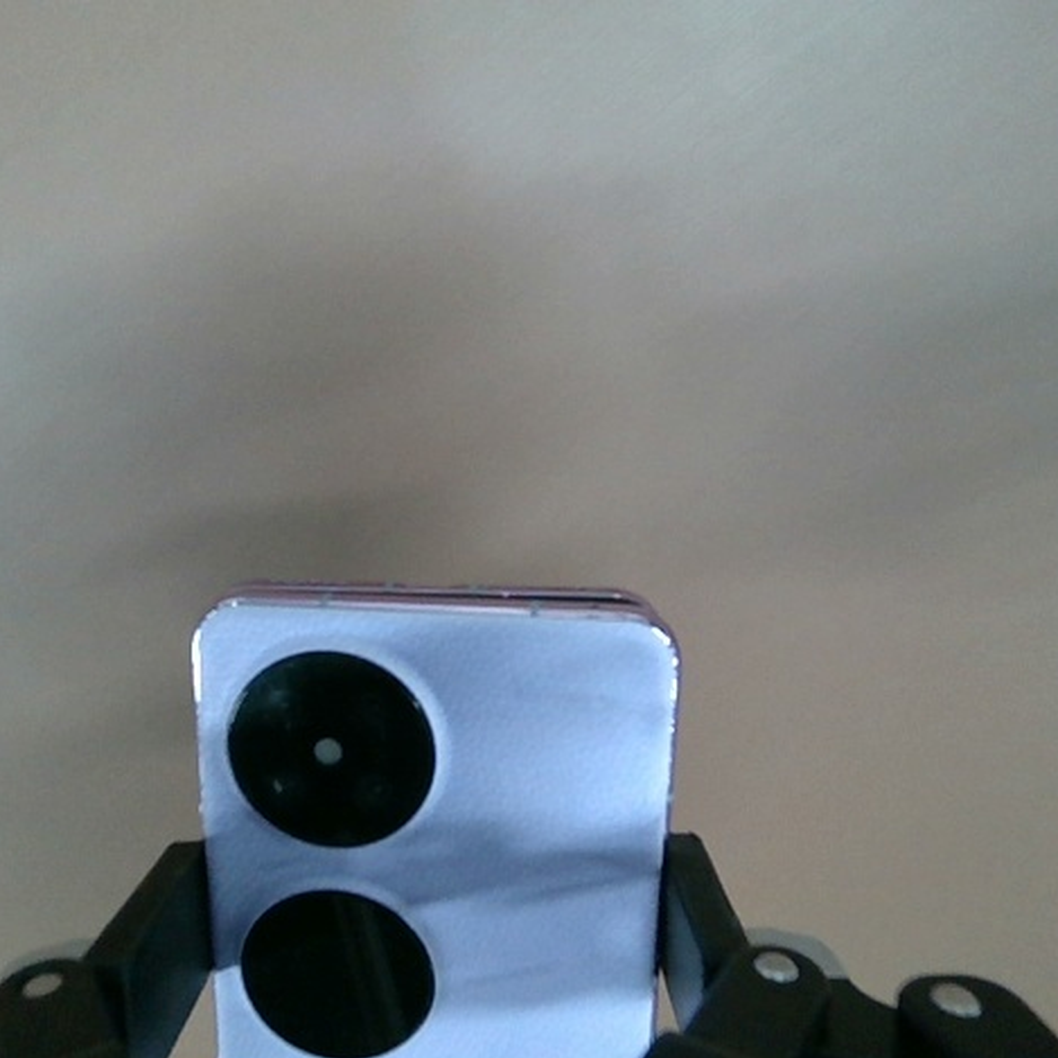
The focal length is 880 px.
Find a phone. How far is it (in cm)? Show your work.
Position in the image: (438, 761)
Edges: (206, 829), (664, 839)
Size in pixels = √((664 − 206)² + (839 − 829)²) = 458 px
Real size ≈ 7.0 cm
Depth = focal length × real size ÷ size in pixels = 880 × 7.0 ÷ 458 = 13.4 cm
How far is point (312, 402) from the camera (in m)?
0.273
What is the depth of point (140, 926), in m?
0.123
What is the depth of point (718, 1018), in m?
0.098
